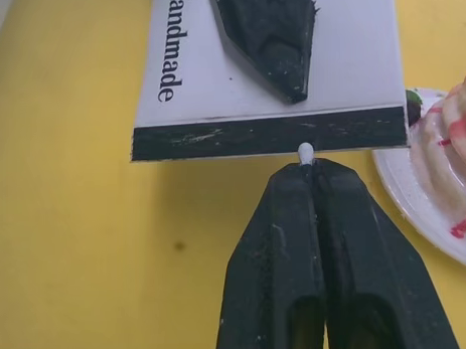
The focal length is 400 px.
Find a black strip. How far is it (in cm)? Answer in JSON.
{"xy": [374, 128], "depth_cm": 10.6}
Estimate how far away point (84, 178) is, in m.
0.167
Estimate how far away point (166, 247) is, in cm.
16.1
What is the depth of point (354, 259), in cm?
6.3
